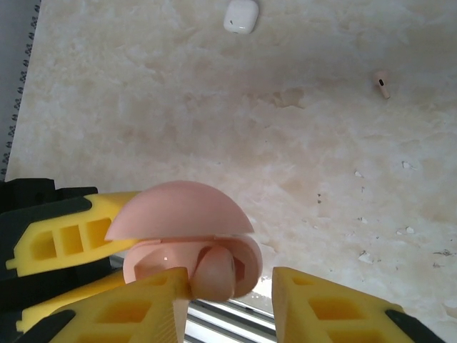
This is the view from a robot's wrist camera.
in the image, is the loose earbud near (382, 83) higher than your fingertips Yes.
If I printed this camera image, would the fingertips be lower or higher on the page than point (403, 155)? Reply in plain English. The fingertips are lower in the camera image.
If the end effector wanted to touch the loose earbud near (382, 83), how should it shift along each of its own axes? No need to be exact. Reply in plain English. Seen from the gripper's frame, the fingertips reach the loose earbud near (382, 83) by moving 18 cm right, 3 cm up and 26 cm forward.
